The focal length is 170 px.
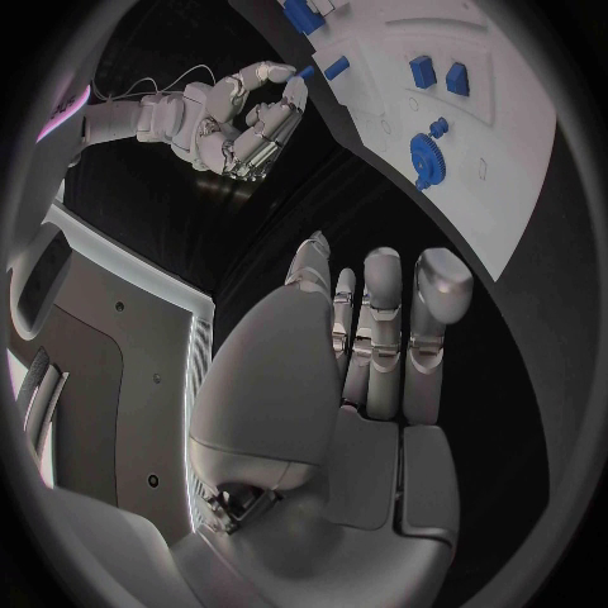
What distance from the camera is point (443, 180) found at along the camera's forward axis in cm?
16.1

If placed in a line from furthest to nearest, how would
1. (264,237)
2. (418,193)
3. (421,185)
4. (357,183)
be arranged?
(264,237), (357,183), (418,193), (421,185)

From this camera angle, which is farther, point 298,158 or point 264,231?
point 264,231

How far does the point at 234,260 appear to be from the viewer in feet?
4.041

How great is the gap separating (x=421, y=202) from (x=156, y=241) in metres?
1.337

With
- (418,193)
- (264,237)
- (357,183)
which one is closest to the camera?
(418,193)

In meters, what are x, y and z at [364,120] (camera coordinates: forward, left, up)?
(0.248, -0.114, 0.290)

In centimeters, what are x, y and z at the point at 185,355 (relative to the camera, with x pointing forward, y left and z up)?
(124.8, 103.0, -33.3)

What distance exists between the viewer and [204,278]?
1.263m

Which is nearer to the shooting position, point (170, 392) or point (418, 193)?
point (418, 193)

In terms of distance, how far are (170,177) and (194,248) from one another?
18.11 inches

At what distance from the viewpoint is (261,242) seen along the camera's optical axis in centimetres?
107.4

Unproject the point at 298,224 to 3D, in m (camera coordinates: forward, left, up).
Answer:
(0.890, 0.040, 0.355)

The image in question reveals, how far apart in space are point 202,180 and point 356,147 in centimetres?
75.4

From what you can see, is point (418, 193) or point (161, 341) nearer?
point (418, 193)

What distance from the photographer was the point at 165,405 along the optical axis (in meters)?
1.047

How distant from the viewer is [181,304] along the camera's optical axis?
1.200 metres

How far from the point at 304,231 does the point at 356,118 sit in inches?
23.70

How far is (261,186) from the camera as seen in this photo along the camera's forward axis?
86.0cm

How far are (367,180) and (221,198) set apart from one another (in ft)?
2.503

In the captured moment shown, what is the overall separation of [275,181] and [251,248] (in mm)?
425

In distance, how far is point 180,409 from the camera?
1152 millimetres

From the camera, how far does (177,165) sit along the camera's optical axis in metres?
0.588
